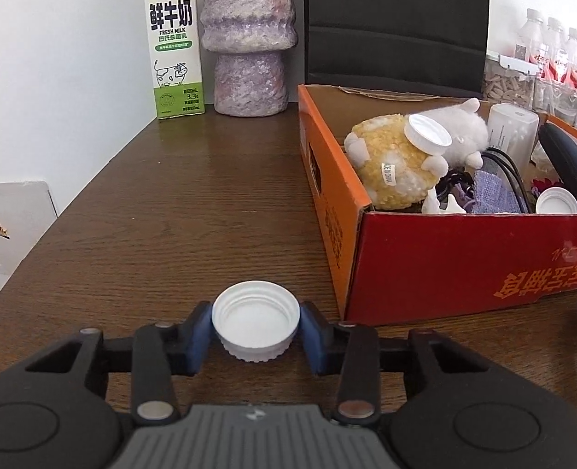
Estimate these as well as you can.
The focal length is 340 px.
Query: Tell me if the surface at (453, 135) is nearer to the camera than 39 centimeters. True or false?
Result: true
Query: Tell me if the brown wood worktop at (177, 211) is nearer to the camera than 62 centimeters. True or false?
Result: true
Query: Tell me if the surface at (39, 192) is nearer to the camera than 96 centimeters. True or false?
Result: true
Query: Tell me if the surface at (274, 254) is nearer to the camera than 30 centimeters. True or false?
Result: true
Query: Tell me if the surface at (505, 258) is nearer to the camera than 8 centimeters. True or false?
Result: false
Query: Tell me if the surface at (447, 315) is nearer to the camera than 8 centimeters. True or false?
Result: false
